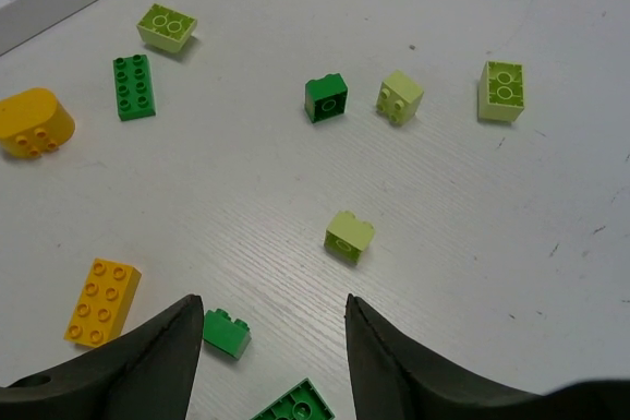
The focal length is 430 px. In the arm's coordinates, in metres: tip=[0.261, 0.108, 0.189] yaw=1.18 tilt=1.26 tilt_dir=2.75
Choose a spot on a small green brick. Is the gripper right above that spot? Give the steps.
Small green brick: pixel (326, 94)
Spot straight below the gripper: (282, 368)
Error right in the image ≈ 0.033 m
Error up in the image ≈ 0.218 m
Image right, in the arm's axes = (cos(yaw), sin(yaw)) = (cos(1.18), sin(1.18)) = (0.381, 0.925)
Image up, in the arm's axes = (-sin(yaw), cos(yaw)) = (-0.925, 0.381)
Move = error right * image right + error up * image up = 0.033 * (0.381, 0.925) + 0.218 * (-0.925, 0.381) = (-0.189, 0.114) m
Goal = tip + move = (0.261, 0.108) + (-0.189, 0.114) = (0.072, 0.222) m
Length of the move = sqrt((-0.189)^2 + 0.114^2) = 0.221 m
Lined up (within 0.02 m)? 0.221 >= 0.02, so no
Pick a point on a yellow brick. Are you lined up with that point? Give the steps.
Yellow brick: pixel (108, 292)
Spot straight below the gripper: (282, 368)
Error right in the image ≈ -0.130 m
Error up in the image ≈ 0.050 m
Image right, in the arm's axes = (cos(yaw), sin(yaw)) = (cos(1.18), sin(1.18)) = (0.381, 0.925)
Image up, in the arm's axes = (-sin(yaw), cos(yaw)) = (-0.925, 0.381)
Move = error right * image right + error up * image up = -0.130 * (0.381, 0.925) + 0.050 * (-0.925, 0.381) = (-0.096, -0.101) m
Goal = tip + move = (0.261, 0.108) + (-0.096, -0.101) = (0.165, 0.007) m
Length of the move = sqrt((-0.096)^2 + (-0.101)^2) = 0.139 m
Lined up (within 0.02 m)? 0.139 >= 0.02, so no
